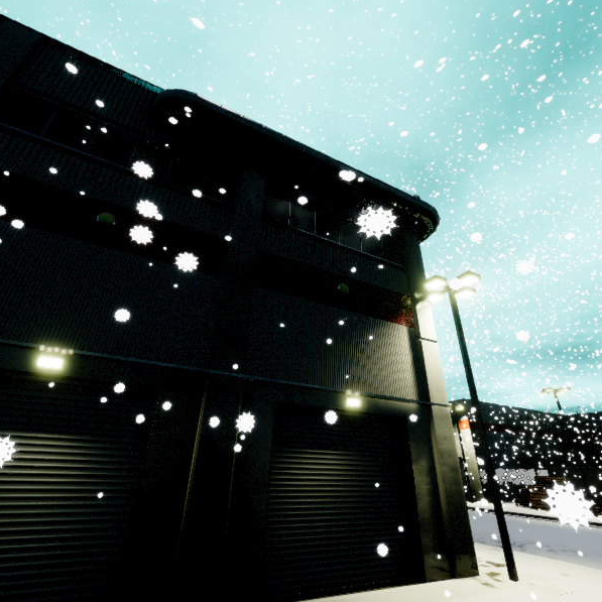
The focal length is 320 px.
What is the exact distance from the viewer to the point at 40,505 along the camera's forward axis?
21.6ft

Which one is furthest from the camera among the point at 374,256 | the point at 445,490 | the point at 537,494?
the point at 537,494

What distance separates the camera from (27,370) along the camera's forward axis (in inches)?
277

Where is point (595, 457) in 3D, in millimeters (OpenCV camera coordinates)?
(33283, 17567, 36741)

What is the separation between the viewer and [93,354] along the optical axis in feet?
24.6

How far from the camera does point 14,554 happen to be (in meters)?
6.16

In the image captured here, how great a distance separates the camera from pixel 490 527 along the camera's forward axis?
20711 millimetres

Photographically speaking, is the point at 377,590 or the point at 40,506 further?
the point at 377,590

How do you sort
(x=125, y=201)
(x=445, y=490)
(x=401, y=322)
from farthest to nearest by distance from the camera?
(x=401, y=322) → (x=445, y=490) → (x=125, y=201)

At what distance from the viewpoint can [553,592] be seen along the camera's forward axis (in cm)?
866

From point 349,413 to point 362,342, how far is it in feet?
8.24

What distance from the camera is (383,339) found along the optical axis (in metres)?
12.2

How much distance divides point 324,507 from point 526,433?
4654 cm

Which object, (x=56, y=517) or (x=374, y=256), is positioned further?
(x=374, y=256)

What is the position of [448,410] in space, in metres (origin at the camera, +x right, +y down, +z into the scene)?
(5.46, 4.04, 11.99)

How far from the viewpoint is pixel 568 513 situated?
1.31 m

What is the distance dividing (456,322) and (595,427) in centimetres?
5059

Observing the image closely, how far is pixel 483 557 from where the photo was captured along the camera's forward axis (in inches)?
477

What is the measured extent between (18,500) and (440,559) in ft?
35.8

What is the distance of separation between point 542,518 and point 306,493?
27181mm

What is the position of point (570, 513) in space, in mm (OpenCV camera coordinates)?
(1083, 851, 1311)

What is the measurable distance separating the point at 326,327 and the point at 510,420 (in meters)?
44.3

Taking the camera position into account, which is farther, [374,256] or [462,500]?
[374,256]
